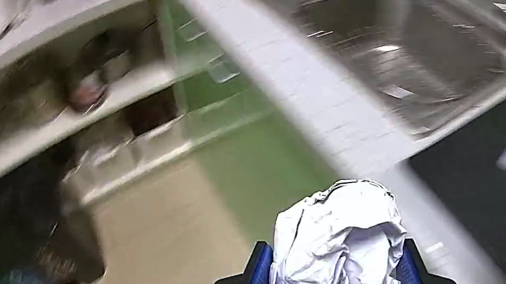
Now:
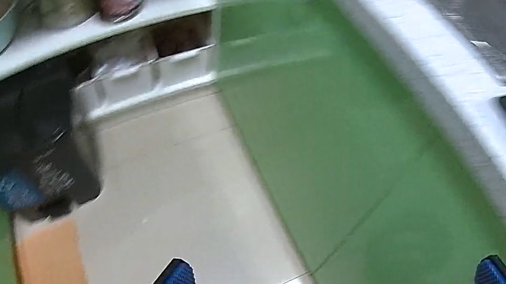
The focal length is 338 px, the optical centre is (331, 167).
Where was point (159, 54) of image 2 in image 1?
[135, 132]
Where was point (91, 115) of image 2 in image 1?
[83, 200]
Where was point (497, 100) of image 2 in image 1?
[406, 163]
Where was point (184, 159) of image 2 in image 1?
[177, 229]
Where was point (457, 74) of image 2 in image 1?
[360, 144]
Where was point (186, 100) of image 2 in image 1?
[171, 171]
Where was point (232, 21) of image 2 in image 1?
[194, 91]
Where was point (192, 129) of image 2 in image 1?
[181, 198]
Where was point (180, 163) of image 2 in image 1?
[175, 234]
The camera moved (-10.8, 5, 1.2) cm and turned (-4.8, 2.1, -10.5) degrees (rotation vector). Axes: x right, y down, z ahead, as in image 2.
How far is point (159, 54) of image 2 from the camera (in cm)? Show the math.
Match in image 1: (135, 132)
Lens distortion: too large to triangulate
Depth: about 102.8 cm
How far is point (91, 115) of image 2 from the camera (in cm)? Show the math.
Match in image 1: (83, 200)
Lens distortion: too large to triangulate
Depth: about 96.6 cm
